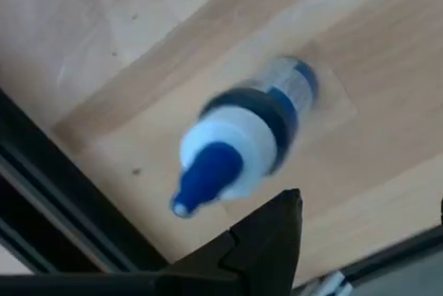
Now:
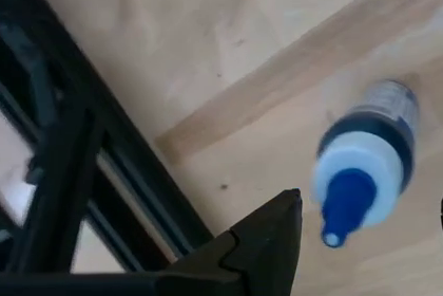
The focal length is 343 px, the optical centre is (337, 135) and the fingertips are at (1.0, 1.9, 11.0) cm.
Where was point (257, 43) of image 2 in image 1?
[152, 18]
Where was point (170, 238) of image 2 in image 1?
[80, 230]
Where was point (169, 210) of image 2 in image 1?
[76, 202]
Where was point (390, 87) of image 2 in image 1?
[279, 61]
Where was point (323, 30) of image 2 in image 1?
[220, 1]
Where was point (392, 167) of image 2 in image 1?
[262, 141]
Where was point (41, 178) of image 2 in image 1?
out of view
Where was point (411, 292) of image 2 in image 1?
[335, 258]
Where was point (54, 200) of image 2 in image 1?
out of view
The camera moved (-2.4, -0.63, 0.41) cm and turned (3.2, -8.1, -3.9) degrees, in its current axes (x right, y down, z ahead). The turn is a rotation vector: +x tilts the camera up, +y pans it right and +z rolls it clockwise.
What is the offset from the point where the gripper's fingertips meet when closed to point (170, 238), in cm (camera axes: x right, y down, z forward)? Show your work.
Same point in image 1: (80, 230)
Lens distortion: small, but the shift is too small to rely on once the turn is undone
Depth by eye ≈ 23.7 cm
Right of the camera ≈ -11.7 cm
Down from the camera ≈ 7.2 cm
From the fingertips = (right, down, depth) - fingertips = (-11.7, 7.2, 23.7) - (1.0, 1.9, 11.0) = (-12.7, 5.3, 12.7) cm
Between the fingers? no
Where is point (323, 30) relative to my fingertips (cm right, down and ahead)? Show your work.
Same point in image 1: (220, 1)
Lens distortion: small
With the camera's turn undone = (220, 1) rotated by (-3.2, 8.1, 3.9) degrees = (282, 21)
Parallax in x = 282 - 323 = -41 px
Pixels from centre = 282 - 337 = -55 px
Depth = (focal length × move right - pixels from centre × move ahead) / parallax = (343 × (-2.4) - (-55) × 0.41) / (-41) = (-823.2 - (-22.55)) / (-41) = -800.65 / (-41) = 19.5 cm
Right of the camera = (x - centre x) × depth / focal length = (323 - 337) × 19.5 / 343 = -0.8 cm
Down from the camera = (y - centre y) × depth / focal length = (30 - 135) × 19.5 / 343 = -6.0 cm
From the fingertips = (right, down, depth) - fingertips = (-0.8, -6.0, 19.5) - (1.0, 1.9, 11.0) = (-1.8, -7.9, 8.5) cm
Between the fingers? no
